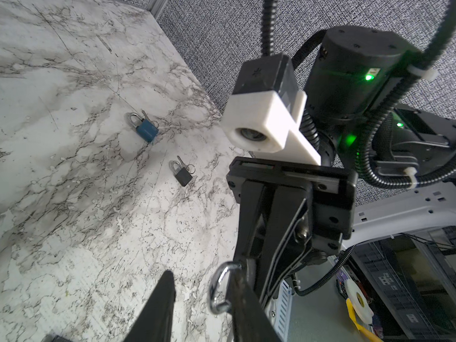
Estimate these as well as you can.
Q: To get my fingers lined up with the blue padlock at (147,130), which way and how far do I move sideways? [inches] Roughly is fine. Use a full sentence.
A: Seen from the wrist camera, the blue padlock at (147,130) is offset from the fingertips by 4 inches left.
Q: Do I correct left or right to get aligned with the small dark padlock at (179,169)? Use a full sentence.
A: In this image, the small dark padlock at (179,169) sits on the gripper's left.
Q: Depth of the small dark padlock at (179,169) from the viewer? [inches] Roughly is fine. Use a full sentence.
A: The distance from the camera to the small dark padlock at (179,169) is 17 inches.
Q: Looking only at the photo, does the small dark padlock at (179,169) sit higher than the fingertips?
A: Yes.
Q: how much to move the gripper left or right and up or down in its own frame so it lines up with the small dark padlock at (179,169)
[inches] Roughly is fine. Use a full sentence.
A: To line the gripper up with the small dark padlock at (179,169) in its own frame, it should move 2 inches left and 4 inches down.
